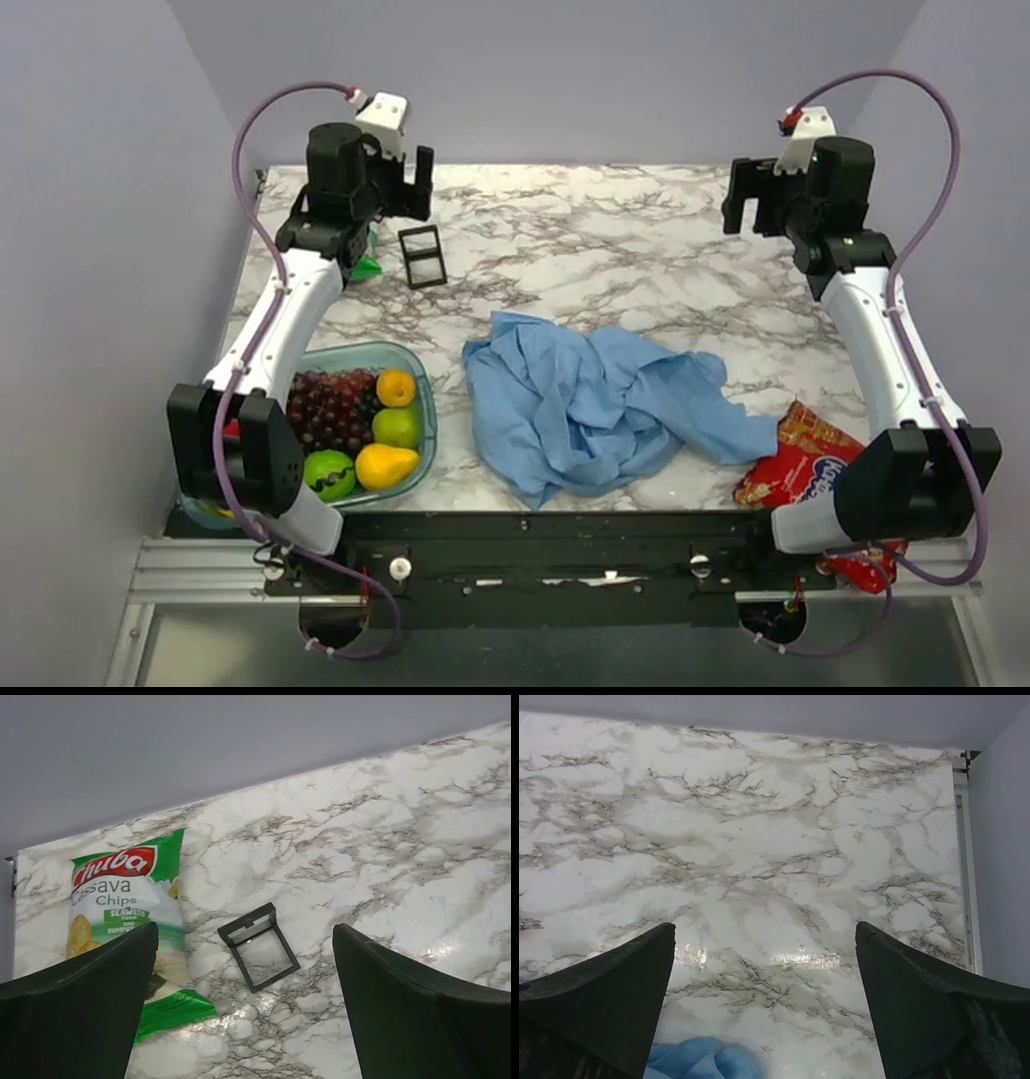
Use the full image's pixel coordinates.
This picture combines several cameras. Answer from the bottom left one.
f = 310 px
What's the distance from the claw tips to the green chips bag near (120, 895), in inches? approx. 10.0 inches
